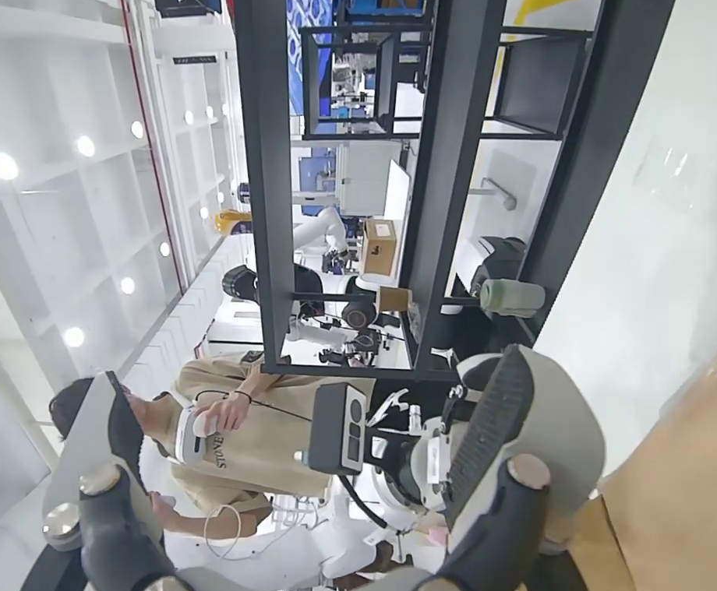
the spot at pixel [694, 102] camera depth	37.0cm.
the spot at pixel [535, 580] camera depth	7.5cm.
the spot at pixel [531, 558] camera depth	6.2cm.
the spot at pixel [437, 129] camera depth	72.9cm.
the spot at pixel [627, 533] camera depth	20.2cm.
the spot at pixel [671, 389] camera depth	37.8cm.
